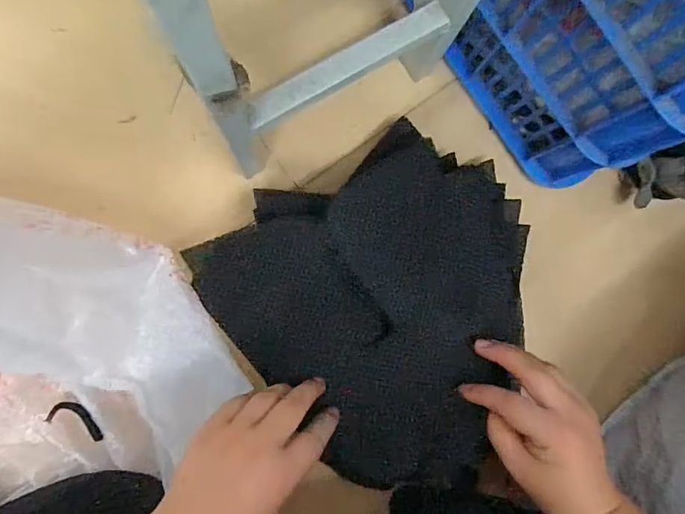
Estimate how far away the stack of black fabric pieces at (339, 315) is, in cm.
43.7
